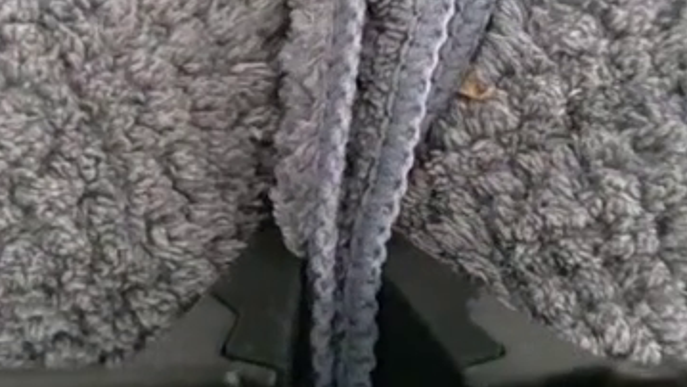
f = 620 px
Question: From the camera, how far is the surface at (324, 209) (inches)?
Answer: 3.4 in.

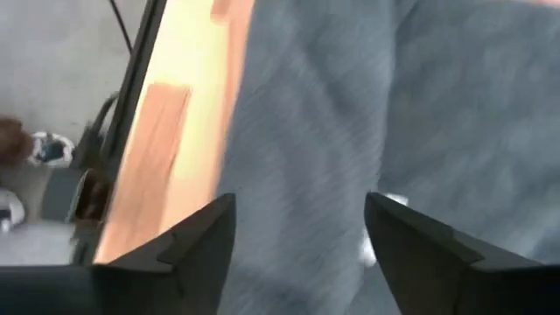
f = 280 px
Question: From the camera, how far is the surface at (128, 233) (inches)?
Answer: 10.1 in.

